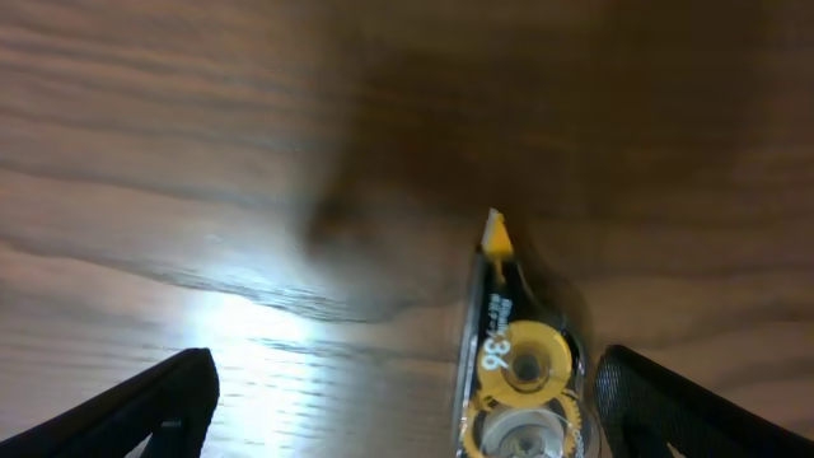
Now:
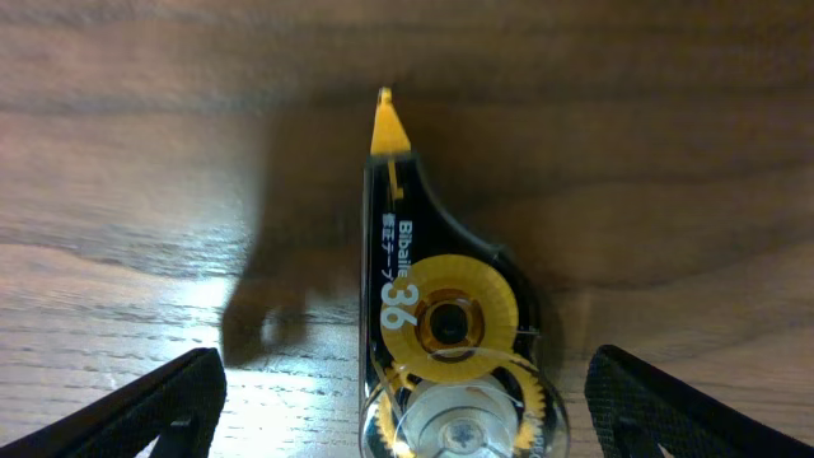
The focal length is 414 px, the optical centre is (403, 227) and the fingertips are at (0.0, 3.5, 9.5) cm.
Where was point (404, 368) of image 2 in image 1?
[489, 396]
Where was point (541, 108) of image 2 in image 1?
[589, 224]
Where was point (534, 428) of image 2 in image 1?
[574, 438]
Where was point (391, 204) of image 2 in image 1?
[495, 286]
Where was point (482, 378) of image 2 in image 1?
[543, 405]
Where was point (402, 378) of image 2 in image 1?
[483, 403]
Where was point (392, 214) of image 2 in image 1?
[498, 294]
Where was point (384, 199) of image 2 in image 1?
[491, 282]
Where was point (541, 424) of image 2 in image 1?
[580, 437]
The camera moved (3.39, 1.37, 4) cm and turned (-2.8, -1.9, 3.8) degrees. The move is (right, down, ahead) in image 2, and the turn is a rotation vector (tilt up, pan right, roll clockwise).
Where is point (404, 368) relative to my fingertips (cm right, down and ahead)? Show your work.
Match in image 1: (489, 396)
Lens distortion: small
With the camera's turn undone = (489, 396) rotated by (2.8, 1.9, -3.8) degrees = (512, 368)
Parallax in x = 512 - 404 = 108 px
Pixels from centre = 512 - 403 = 109 px
Depth = (focal length * move right - pixels from centre * move ahead) / parallax = (414 * 3.39 - 109 * 4) / 108 = (1403.46 - 436) / 108 = 967.46 / 108 = 9.0 cm
Right of the camera = (x - centre x) * depth / focal length = (404 - 403) * 9.0 / 414 = 0.0 cm
Down from the camera = (y - centre y) * depth / focal length = (368 - 227) * 9.0 / 414 = 3.1 cm
From the fingertips = (right, down, depth) - fingertips = (0.0, 3.1, 9.0) - (0.0, 3.5, 9.5) = (0.0, -0.4, -0.5) cm
If I closed now, would that point be between the fingertips? yes
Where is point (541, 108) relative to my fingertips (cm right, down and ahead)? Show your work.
Match in image 1: (589, 224)
Lens distortion: small
With the camera's turn undone = (589, 224) rotated by (2.8, 1.9, -3.8) degrees = (605, 191)
Parallax in y = 191 - 108 = 83 px
Pixels from centre = 191 - 227 = -36 px
Depth = (focal length * move down - pixels from centre * move ahead) / parallax = (414 * 1.37 - (-36) * 4) / 83 = (567.18 - (-144)) / 83 = 711.18 / 83 = 8.6 cm
Right of the camera = (x - centre x) * depth / focal length = (541 - 403) * 8.6 / 414 = 2.9 cm
Down from the camera = (y - centre y) * depth / focal length = (108 - 227) * 8.6 / 414 = -2.5 cm
From the fingertips = (right, down, depth) - fingertips = (2.9, -2.5, 8.6) - (0.0, 3.5, 9.5) = (2.9, -6.0, -0.9) cm
If I closed now, would that point be between the fingertips? no
